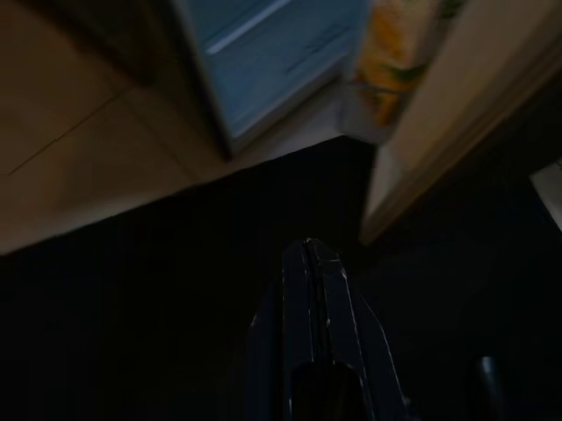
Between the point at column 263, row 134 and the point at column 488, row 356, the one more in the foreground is the point at column 488, row 356.
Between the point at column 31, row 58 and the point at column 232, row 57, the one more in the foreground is the point at column 232, row 57.
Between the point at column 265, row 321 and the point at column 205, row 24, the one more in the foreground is the point at column 265, row 321.
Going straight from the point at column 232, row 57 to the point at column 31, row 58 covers 658 mm.
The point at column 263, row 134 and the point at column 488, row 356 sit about 599 mm from each other.
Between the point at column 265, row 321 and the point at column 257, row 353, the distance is 8 mm.
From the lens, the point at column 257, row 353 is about 71 mm away.
